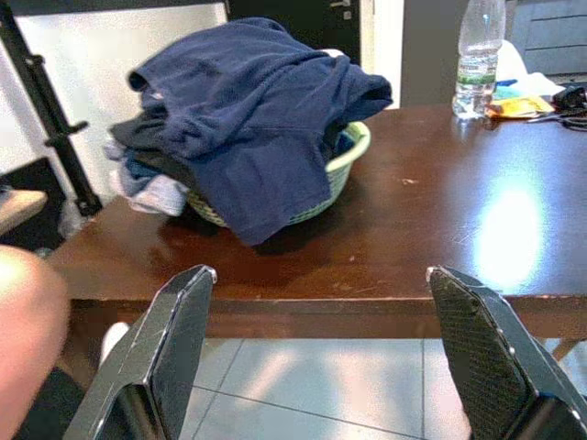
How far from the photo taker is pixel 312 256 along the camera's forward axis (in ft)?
1.33

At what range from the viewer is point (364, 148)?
1.348ft

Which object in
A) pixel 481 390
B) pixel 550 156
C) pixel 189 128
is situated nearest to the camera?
pixel 481 390

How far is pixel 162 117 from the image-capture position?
40.7cm

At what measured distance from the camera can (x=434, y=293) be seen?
110mm

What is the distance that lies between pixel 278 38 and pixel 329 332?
1.140 feet

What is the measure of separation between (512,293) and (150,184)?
0.37m

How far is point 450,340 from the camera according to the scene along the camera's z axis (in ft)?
0.32

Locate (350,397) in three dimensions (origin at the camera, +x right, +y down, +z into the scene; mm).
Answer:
(143, 474, 990)

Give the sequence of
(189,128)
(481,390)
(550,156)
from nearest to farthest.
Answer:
(481,390) → (189,128) → (550,156)

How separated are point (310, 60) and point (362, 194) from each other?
0.611ft

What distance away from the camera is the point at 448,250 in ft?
1.26

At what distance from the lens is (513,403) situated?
69 mm

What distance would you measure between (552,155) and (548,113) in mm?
222

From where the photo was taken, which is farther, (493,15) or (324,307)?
(493,15)

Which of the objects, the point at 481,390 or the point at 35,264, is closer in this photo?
the point at 481,390

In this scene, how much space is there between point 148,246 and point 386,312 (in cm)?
30.1

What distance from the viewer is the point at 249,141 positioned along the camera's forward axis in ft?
1.18

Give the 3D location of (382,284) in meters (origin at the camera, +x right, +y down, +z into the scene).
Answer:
(0.082, 0.062, 0.356)

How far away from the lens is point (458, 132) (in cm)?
66.9

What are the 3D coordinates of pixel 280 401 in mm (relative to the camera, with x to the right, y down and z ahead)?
(-46, 494, 1006)

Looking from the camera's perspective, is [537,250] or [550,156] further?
[550,156]

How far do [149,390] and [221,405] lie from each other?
42.76 inches
